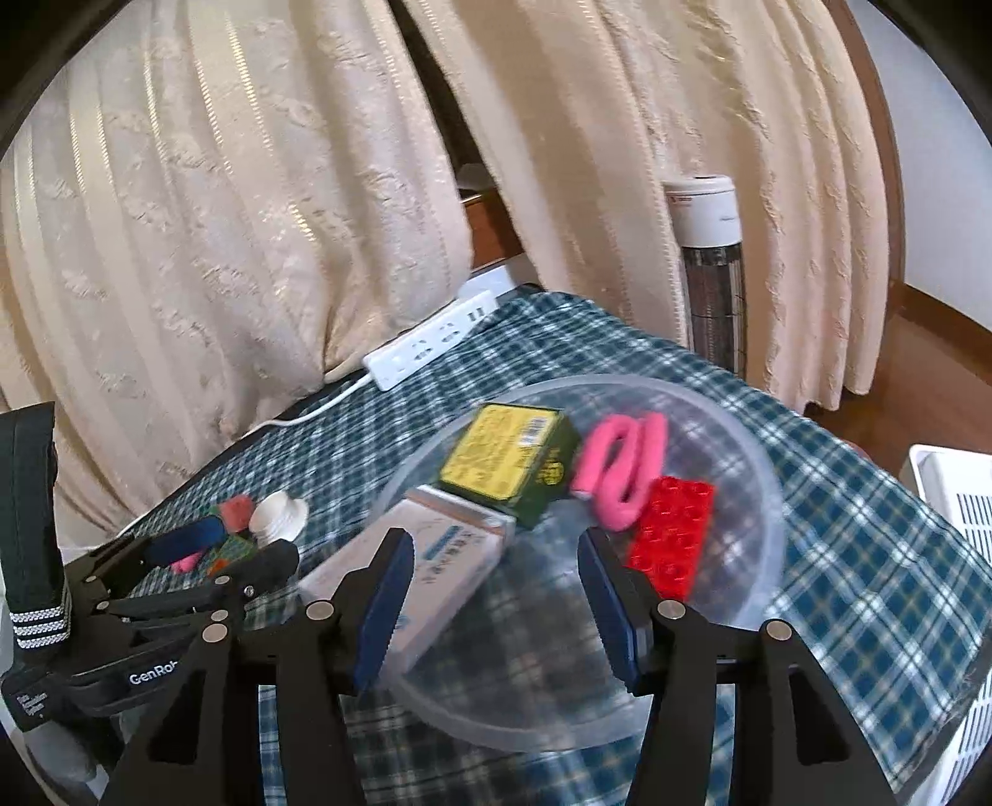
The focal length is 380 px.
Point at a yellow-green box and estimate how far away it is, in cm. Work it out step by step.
Position in the image: (506, 456)
Opposite edges: (490, 508), (536, 406)
Span in the image = √((536 - 490)² + (508 - 406)²) = 112 px
Actual span ≈ 6.6 cm
Distance = focal length × actual span / span in the image = 380 × 6.6 / 112 = 22.4 cm
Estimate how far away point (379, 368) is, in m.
0.428
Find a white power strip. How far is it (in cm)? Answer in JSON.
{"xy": [434, 341], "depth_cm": 45.3}
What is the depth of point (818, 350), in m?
0.808
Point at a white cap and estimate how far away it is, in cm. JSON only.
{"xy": [279, 514], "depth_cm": 29.0}
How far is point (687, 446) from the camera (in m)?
0.214
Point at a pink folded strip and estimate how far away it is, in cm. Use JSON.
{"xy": [620, 471], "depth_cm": 20.3}
